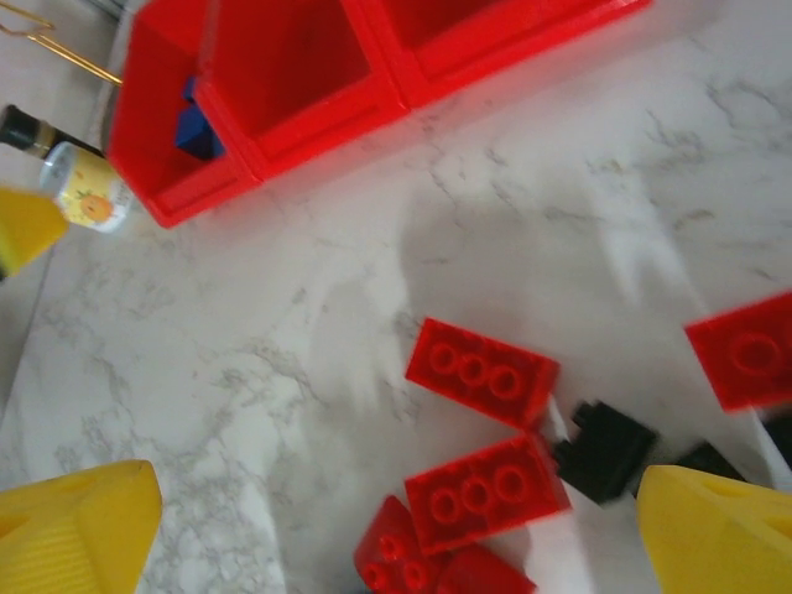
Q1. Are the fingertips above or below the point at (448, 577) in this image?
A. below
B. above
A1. B

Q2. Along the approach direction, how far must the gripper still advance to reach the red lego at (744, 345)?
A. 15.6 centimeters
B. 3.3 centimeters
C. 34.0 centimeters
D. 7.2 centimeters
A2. D

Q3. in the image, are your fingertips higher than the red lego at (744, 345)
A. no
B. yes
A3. A

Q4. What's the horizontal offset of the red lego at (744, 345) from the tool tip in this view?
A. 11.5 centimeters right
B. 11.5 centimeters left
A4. A

